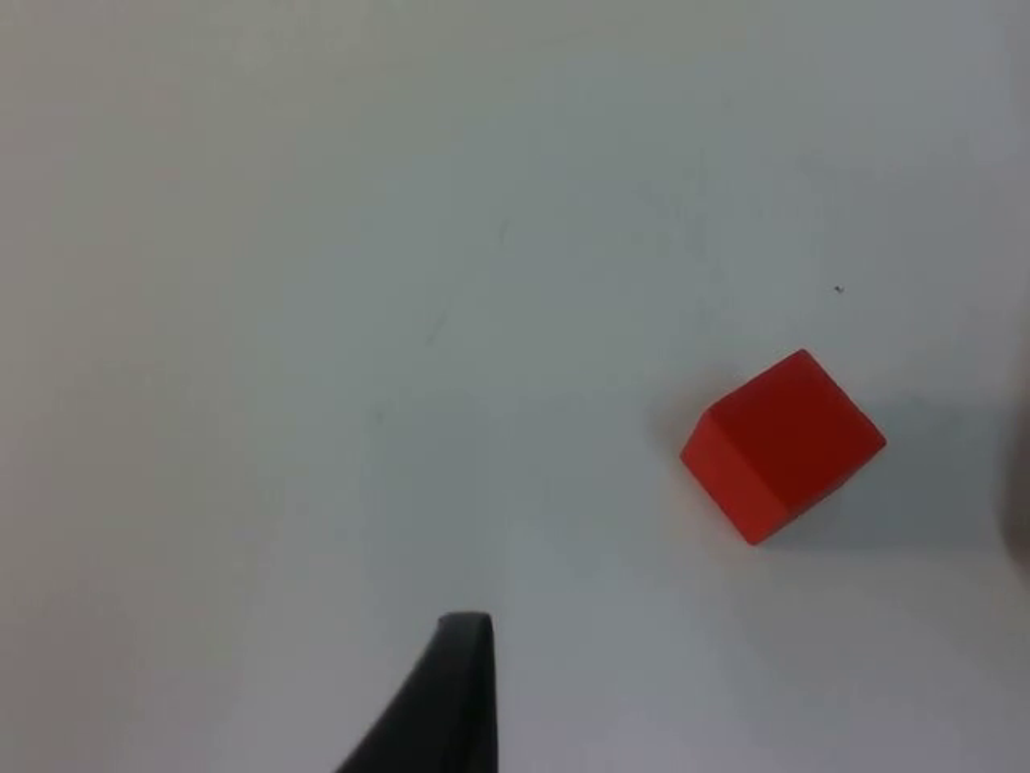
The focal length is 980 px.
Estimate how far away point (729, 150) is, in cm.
48.7
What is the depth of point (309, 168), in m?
0.47
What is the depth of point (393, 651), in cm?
37.2
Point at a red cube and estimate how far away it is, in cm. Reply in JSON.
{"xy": [782, 445], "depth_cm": 36.3}
